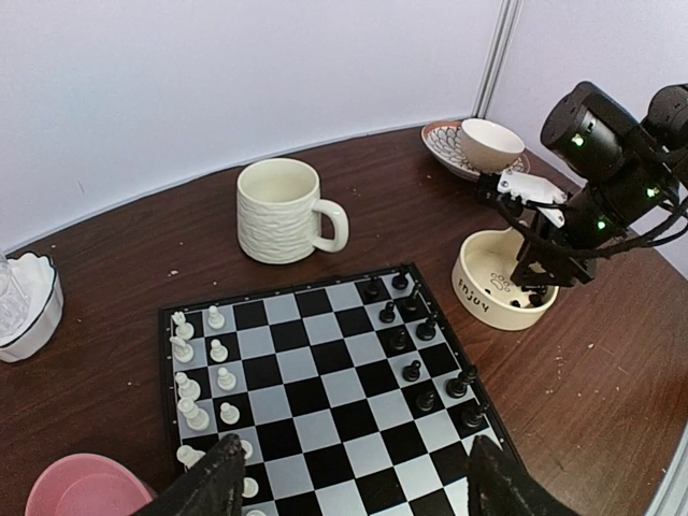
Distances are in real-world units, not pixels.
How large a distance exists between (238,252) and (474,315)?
0.284 m

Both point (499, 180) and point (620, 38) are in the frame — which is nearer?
point (499, 180)

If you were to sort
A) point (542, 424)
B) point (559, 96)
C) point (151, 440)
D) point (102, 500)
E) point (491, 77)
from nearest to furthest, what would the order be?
point (102, 500), point (151, 440), point (542, 424), point (559, 96), point (491, 77)

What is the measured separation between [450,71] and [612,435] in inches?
29.26

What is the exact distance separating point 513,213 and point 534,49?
0.608 m

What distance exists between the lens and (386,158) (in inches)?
23.70

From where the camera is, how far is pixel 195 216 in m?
0.452

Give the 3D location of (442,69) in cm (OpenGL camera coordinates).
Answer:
(19.1, 43.0, -68.4)

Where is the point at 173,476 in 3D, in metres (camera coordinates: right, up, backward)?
(-0.144, -0.167, -0.233)

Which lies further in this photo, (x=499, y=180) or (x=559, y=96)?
(x=559, y=96)

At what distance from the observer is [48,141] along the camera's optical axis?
35.1cm

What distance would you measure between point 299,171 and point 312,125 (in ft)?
0.815

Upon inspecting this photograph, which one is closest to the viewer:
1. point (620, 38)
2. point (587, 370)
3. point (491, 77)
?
point (587, 370)

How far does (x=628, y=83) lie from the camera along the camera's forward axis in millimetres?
507

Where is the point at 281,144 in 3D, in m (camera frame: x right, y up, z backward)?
(-0.126, 0.216, -0.597)

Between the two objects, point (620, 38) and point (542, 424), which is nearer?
point (542, 424)

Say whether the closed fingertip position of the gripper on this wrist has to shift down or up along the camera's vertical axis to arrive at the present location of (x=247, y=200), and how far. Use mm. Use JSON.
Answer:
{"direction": "up", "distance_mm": 122}

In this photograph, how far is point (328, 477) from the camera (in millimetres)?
245

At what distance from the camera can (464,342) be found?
36.4 cm

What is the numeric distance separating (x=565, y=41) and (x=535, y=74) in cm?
11.4

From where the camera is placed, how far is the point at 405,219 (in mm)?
491

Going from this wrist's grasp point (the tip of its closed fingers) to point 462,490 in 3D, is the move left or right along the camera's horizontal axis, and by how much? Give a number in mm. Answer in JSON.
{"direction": "right", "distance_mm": 86}

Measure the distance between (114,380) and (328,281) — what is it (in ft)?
0.800

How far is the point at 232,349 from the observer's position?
0.312 m

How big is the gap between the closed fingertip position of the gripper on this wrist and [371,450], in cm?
19.4

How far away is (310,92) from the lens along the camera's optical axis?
561 millimetres

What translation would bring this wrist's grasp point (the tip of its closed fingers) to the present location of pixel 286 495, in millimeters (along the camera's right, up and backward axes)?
(-52, -117, -139)
